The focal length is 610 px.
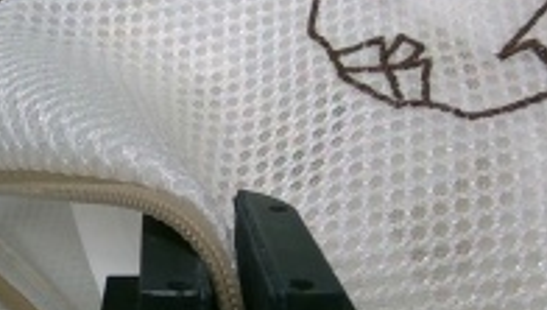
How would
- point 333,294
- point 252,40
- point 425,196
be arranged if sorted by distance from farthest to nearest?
point 252,40
point 425,196
point 333,294

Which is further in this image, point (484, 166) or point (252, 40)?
point (252, 40)

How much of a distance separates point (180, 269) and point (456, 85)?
0.105m

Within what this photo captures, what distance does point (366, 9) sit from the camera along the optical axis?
17.2 cm

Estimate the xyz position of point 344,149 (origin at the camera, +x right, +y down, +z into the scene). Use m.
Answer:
(0.015, -0.001, 0.143)

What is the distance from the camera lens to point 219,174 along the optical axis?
0.144 meters

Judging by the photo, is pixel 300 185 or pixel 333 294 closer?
pixel 333 294

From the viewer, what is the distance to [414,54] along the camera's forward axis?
167mm

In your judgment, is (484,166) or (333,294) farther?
(484,166)

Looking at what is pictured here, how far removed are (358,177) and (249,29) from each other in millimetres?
53

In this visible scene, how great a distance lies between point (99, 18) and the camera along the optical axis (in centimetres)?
15.6

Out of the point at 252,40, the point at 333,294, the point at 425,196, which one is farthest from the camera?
the point at 252,40

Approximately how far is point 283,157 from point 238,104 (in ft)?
0.065

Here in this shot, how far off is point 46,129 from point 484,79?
11.1cm

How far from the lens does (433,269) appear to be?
129 millimetres

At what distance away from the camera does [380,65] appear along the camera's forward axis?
0.164 meters

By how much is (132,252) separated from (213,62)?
0.196 ft

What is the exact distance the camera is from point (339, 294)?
0.077 metres

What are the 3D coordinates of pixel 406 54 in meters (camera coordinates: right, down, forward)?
(0.033, -0.025, 0.167)

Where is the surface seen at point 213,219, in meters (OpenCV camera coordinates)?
(-0.009, 0.010, 0.091)

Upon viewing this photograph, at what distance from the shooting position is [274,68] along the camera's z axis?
16.0 cm

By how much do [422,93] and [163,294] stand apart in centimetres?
10.2

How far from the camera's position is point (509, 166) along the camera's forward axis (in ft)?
0.470
